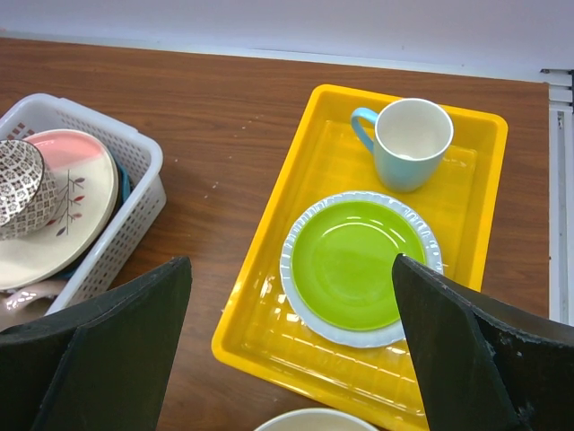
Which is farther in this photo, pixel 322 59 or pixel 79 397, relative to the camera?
pixel 322 59

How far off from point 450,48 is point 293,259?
0.41m

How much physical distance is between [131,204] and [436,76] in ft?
1.54

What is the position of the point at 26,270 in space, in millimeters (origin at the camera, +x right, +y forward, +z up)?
(-288, 375, -53)

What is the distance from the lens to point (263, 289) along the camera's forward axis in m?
0.44

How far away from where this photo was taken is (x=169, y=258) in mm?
481

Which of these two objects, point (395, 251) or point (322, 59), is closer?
point (395, 251)

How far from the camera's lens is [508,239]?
427 mm

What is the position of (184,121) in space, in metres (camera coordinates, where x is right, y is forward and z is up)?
(-0.178, 0.569, 0.161)

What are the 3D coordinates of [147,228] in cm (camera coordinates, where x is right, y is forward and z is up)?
(-20.5, 49.2, -1.0)

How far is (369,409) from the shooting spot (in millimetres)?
330

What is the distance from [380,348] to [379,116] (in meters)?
0.26

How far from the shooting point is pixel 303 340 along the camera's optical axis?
41.3 cm

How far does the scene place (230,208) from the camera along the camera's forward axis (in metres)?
0.50

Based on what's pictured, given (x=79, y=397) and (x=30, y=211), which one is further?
(x=30, y=211)

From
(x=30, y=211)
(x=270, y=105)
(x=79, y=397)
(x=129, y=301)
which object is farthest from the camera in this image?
(x=270, y=105)

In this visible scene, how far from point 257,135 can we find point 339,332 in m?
0.32

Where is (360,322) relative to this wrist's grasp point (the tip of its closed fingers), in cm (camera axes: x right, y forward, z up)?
(7.2, 23.0, -9.1)

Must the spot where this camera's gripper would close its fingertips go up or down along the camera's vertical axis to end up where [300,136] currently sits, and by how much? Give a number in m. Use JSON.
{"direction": "up", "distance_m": 0.125}

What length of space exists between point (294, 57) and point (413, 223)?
36.4cm

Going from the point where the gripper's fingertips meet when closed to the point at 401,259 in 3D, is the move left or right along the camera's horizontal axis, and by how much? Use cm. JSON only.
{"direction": "right", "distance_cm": 4.4}

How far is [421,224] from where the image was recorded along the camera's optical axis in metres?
0.41

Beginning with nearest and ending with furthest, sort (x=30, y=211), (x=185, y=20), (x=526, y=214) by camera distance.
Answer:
(x=30, y=211) → (x=526, y=214) → (x=185, y=20)

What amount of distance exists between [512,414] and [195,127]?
564mm

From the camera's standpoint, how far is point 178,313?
133 millimetres

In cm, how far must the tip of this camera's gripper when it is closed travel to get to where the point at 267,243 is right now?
27.3

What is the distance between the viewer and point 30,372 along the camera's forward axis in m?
0.06
